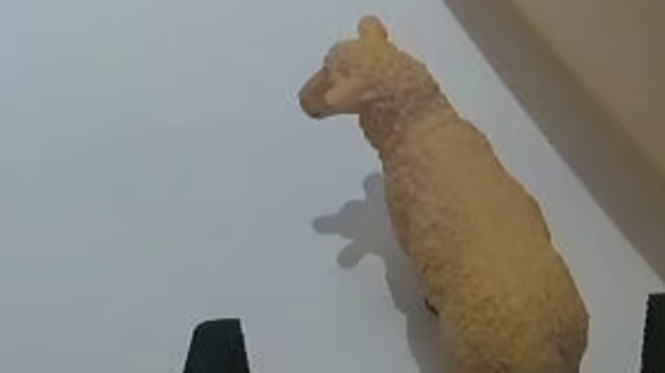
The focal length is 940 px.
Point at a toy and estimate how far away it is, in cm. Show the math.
Location: (473, 234)
Edge pixels: (416, 266), (537, 206)
Size in the image = √((537 − 416)² + (266 − 206)²) = 135 px
Physical size ≈ 2.7 cm
Distance = focal length × physical size ÷ size in the image = 940 × 2.7 ÷ 135 = 18.8 cm
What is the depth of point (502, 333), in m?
0.175
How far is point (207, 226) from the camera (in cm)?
25.5
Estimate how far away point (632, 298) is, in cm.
22.8
